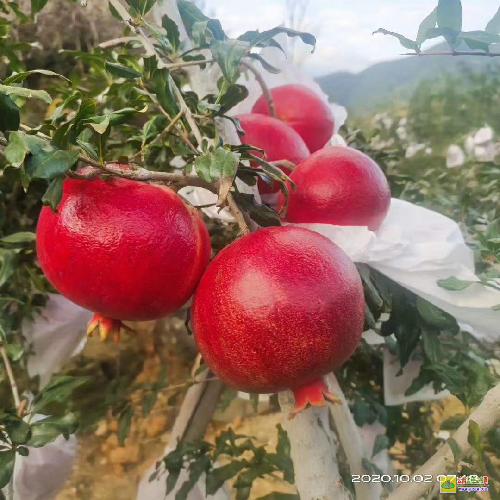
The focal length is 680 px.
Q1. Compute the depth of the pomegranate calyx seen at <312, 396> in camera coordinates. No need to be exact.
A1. Roughly 42 centimeters.

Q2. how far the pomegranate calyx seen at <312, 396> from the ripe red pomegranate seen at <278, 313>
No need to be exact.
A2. Roughly 7 centimeters.

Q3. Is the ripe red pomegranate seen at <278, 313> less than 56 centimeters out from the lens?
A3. Yes.

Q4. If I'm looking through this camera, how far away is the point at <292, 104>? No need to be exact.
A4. Roughly 63 centimeters.

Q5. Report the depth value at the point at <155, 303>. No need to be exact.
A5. Roughly 42 centimeters.

